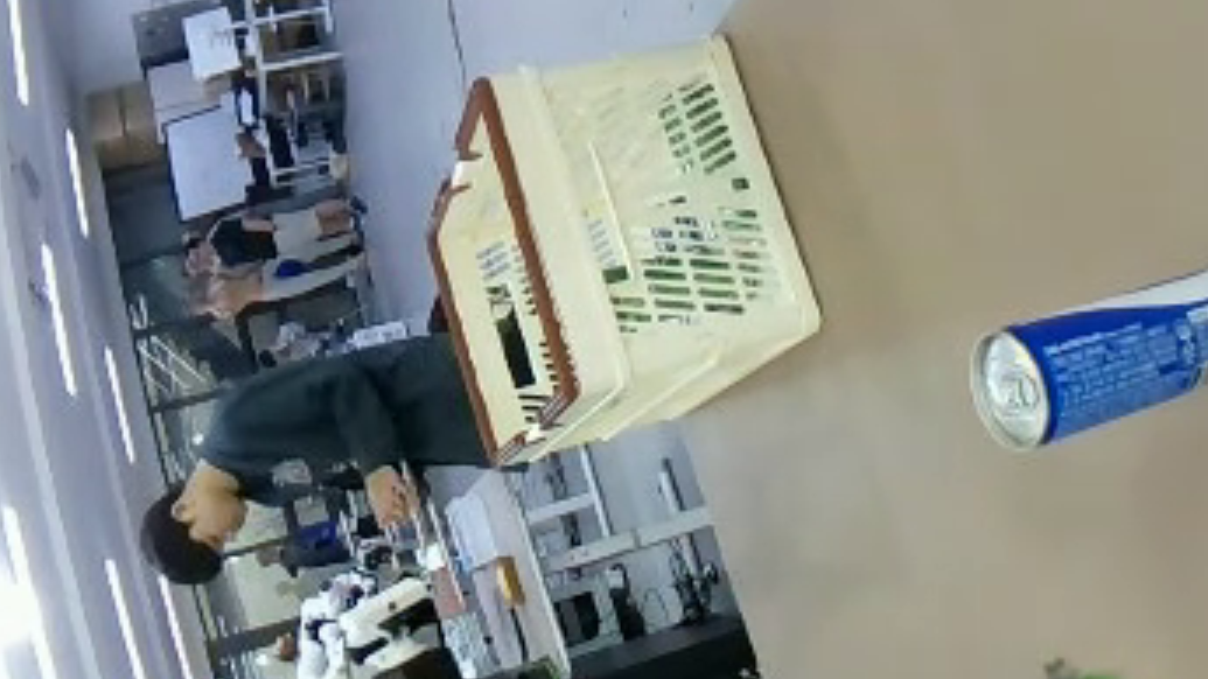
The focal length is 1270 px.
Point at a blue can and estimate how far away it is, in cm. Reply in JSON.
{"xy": [1115, 365], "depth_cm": 53.4}
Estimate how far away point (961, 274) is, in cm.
77.3
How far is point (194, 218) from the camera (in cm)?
531.1
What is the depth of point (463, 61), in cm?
504.0
